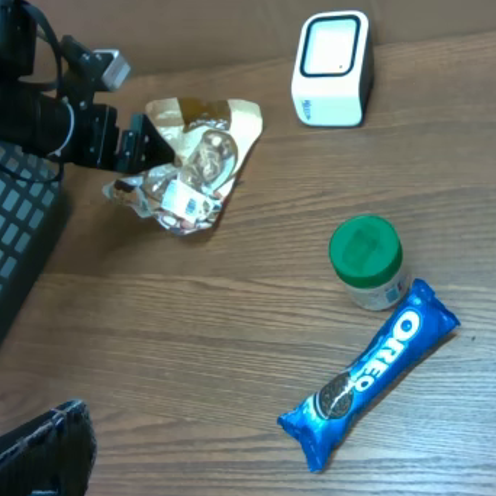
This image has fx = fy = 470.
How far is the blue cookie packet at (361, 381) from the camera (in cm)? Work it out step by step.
Actual size ≈ 17.8 cm
Edge pixels: (301, 442), (440, 302)
Apparent size = sqrt((440 - 301)^2 + (442 - 302)^2) = 197 px
Depth = focal length * actual size / apparent size = 470 * 17.8 / 197 = 42.5 cm
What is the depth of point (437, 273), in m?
0.49
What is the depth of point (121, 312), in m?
0.58
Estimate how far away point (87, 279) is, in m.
0.62
